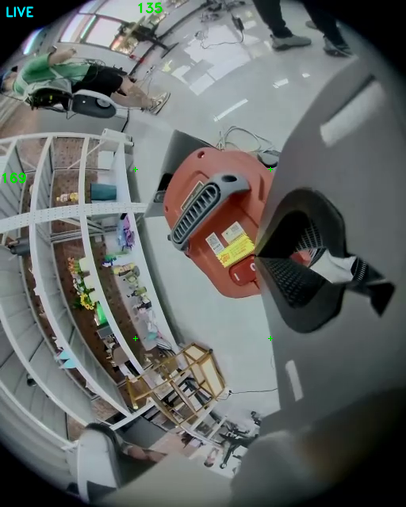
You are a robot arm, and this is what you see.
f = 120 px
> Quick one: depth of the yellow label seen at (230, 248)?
Roughly 0.168 m
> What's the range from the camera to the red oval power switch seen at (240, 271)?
Roughly 0.164 m
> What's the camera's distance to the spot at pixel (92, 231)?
Roughly 1.078 m
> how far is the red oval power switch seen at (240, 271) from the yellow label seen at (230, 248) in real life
Roughly 0.035 m
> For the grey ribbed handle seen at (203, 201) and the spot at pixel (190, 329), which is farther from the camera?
The spot at pixel (190, 329)
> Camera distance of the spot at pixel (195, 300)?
Roughly 0.893 m
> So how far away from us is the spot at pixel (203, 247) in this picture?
Roughly 0.197 m
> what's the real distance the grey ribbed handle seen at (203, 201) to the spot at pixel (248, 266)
Roughly 0.102 m
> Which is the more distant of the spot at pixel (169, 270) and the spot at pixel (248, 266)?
The spot at pixel (169, 270)
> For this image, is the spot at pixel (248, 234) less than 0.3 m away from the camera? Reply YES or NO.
YES
